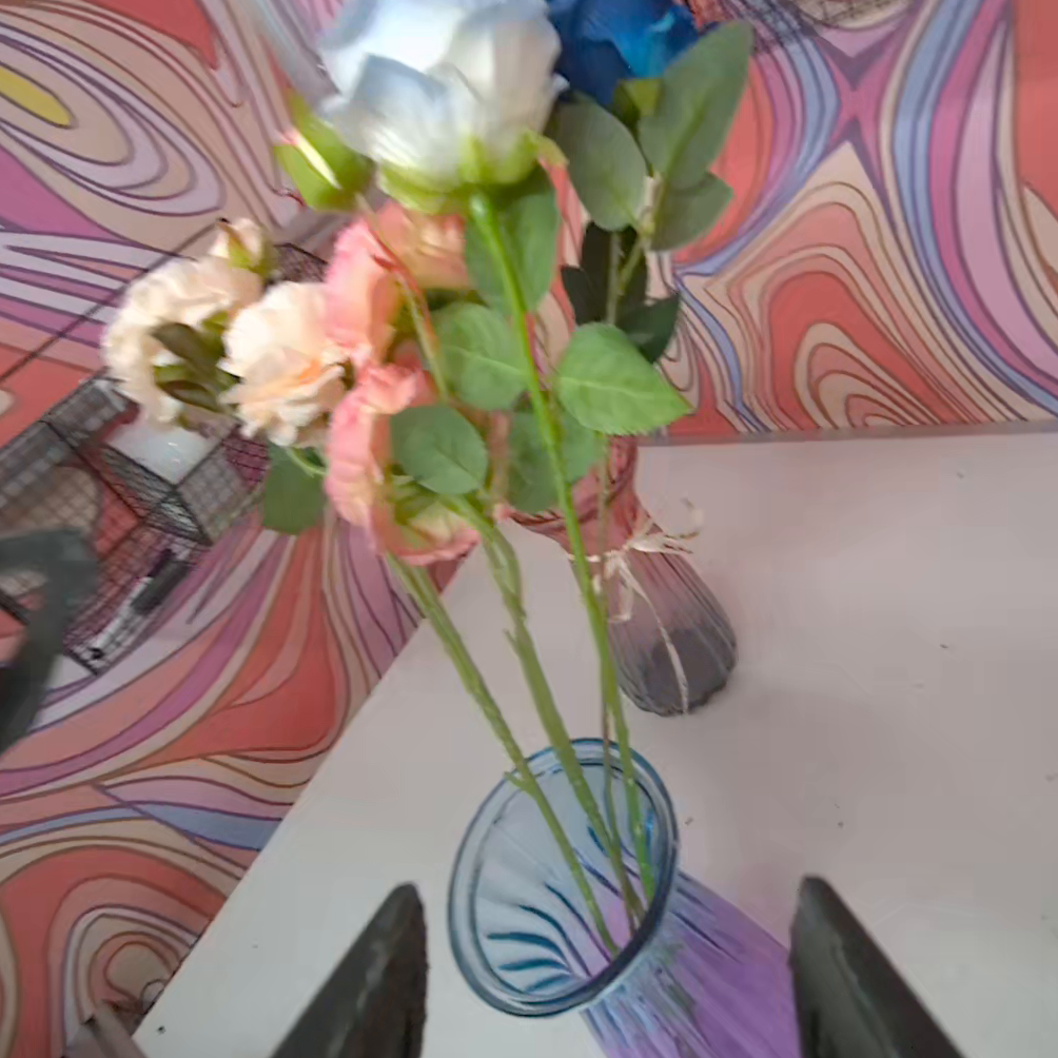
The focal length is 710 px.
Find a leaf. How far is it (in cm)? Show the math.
Pixel: (619, 396)
Edges: (569, 343), (650, 430)
Apparent span = √((650 - 569)² + (430 - 343)²) = 119 px
Physical span ≈ 4.1 cm
Distance = focal length × physical span / apparent span = 710 × 4.1 / 119 = 24.5 cm
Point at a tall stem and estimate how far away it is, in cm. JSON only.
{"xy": [478, 198], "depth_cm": 23.6}
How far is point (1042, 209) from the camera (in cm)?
53.9
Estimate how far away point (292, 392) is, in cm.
29.3
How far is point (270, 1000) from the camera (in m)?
0.56
